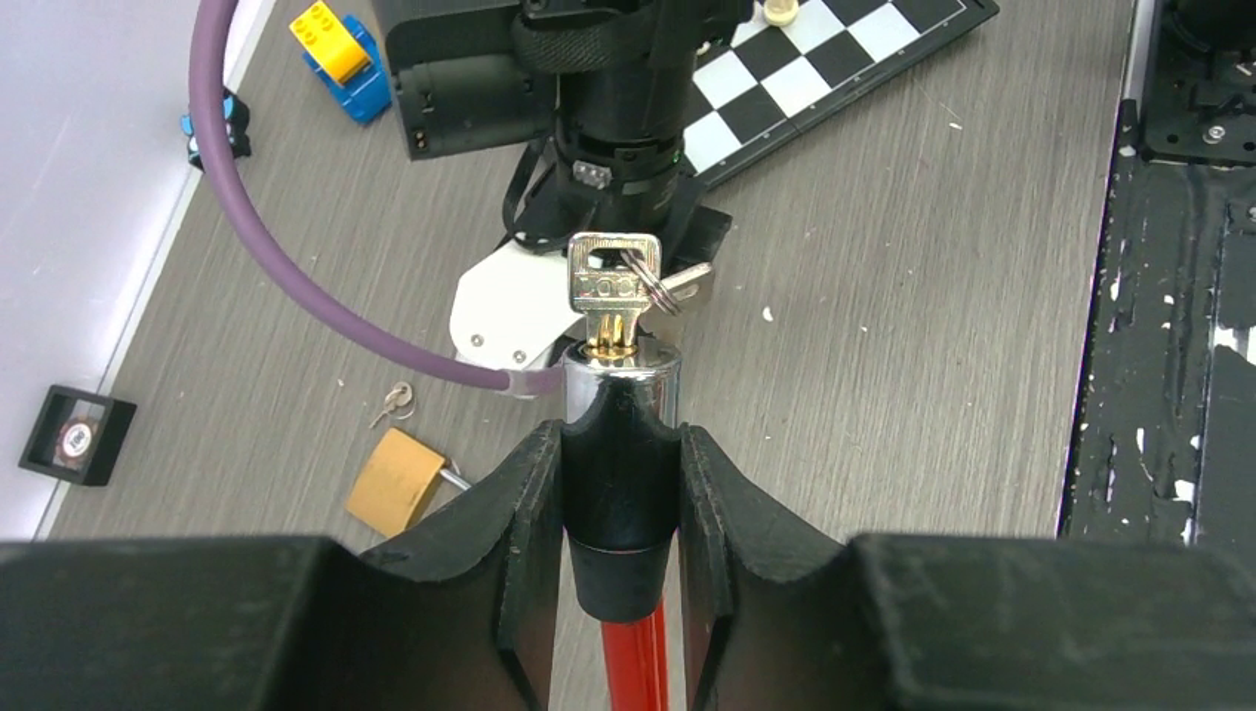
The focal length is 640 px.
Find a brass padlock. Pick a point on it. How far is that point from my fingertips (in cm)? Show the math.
Where the fingertips would meet: pixel (614, 436), depth: about 14.9 cm
Brass padlock: pixel (397, 482), depth: about 44.0 cm
Forward = object depth - fingertip depth = 44.0 - 14.9 = 29.1 cm
Right of the fingertips: about -15.6 cm
Down from the fingertips: about 6.8 cm
Distance = sqrt(forward^2 + right^2 + down^2) = sqrt(29.1^2 + (-15.6)^2 + 6.8^2) = 33.7 cm
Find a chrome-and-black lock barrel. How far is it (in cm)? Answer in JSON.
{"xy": [622, 388], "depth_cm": 11.9}
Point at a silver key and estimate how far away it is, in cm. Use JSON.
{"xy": [610, 279], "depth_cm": 12.3}
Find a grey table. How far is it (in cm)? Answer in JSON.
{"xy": [889, 296], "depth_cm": 42.0}
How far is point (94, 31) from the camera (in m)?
0.493
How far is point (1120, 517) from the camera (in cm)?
36.3
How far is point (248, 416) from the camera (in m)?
0.498
